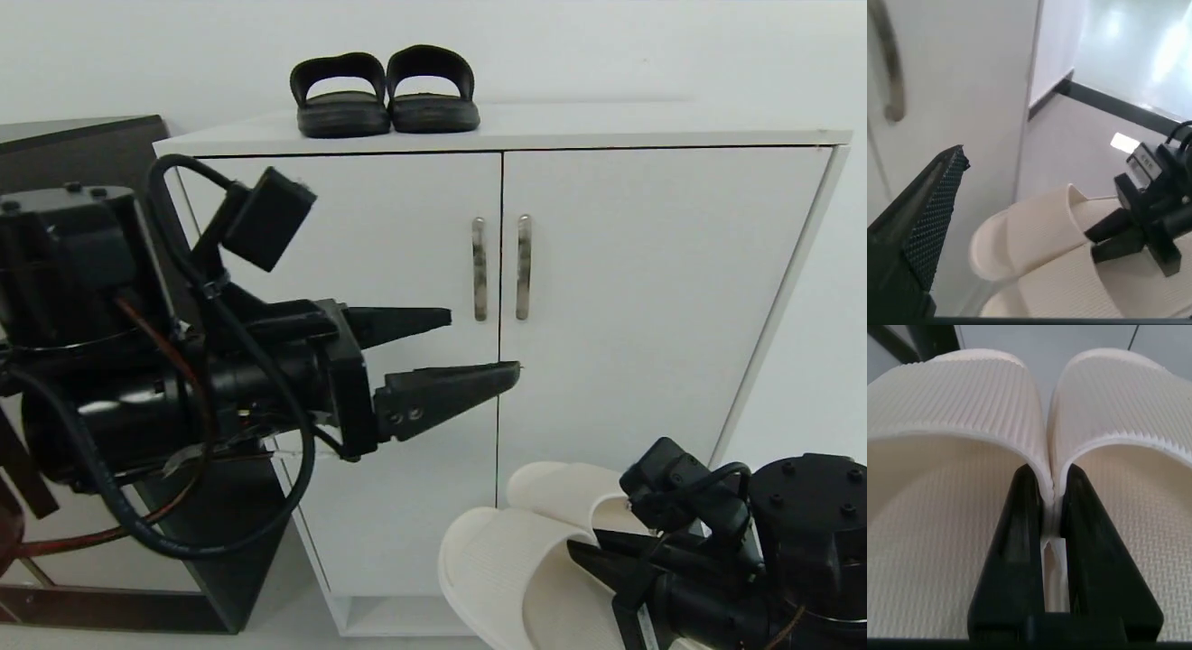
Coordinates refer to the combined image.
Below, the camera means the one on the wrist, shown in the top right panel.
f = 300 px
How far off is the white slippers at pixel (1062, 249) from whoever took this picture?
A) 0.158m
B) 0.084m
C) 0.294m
C
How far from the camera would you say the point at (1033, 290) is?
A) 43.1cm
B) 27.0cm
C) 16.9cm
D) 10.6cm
B
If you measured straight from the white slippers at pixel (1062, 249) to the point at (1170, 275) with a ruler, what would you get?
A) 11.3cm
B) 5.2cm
A
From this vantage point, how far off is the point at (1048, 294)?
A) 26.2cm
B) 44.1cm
A
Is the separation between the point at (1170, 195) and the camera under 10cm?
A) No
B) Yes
A
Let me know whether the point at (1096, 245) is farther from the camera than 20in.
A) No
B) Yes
A
